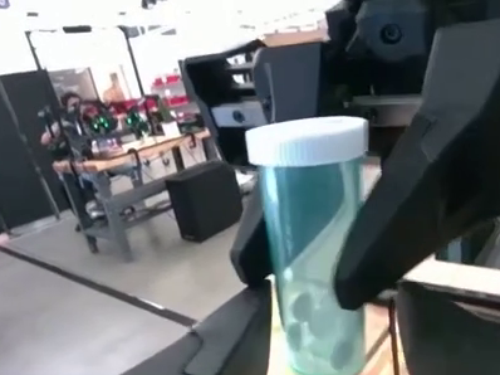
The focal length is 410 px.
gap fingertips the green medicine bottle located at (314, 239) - 0.02 metres.
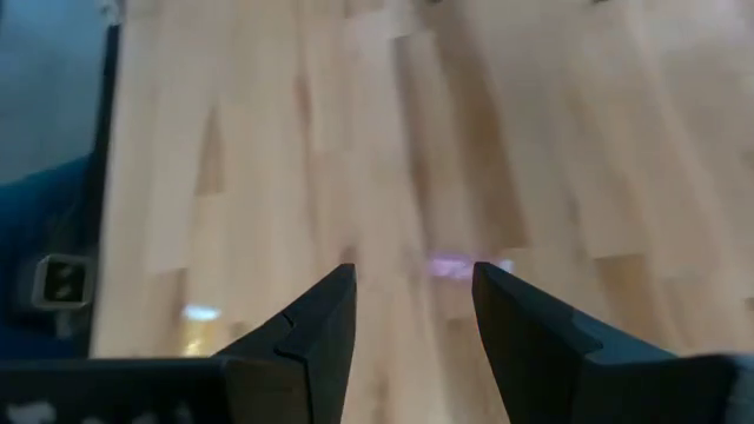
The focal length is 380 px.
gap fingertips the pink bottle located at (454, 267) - 0.21 metres.
